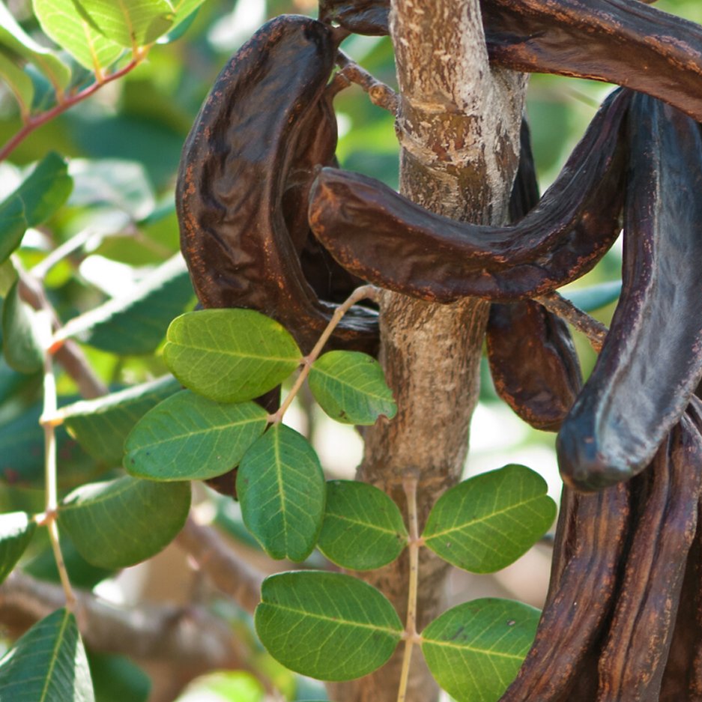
The estimated width of the thin twig near (575, 318) is 0.5 centimeters.
A grasp on the green leaf near (327, 625) requires a jaw opening of about 3.0 centimeters.
The thin twig near (575, 318) is at a depth of 41.9 centimeters.
